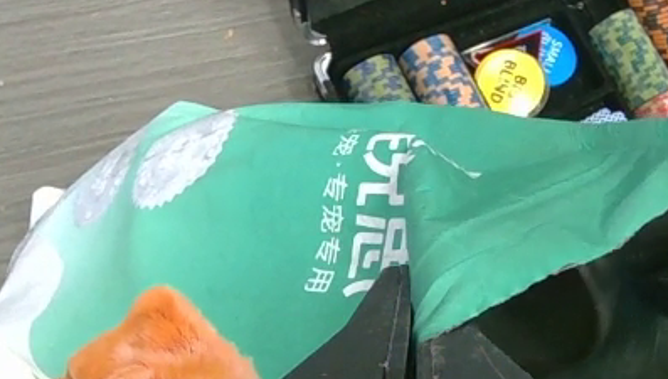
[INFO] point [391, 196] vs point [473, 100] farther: point [473, 100]
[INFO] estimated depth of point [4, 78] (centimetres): 49
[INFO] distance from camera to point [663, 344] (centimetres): 18
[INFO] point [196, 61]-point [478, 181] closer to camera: point [478, 181]
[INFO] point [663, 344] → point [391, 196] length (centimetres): 8
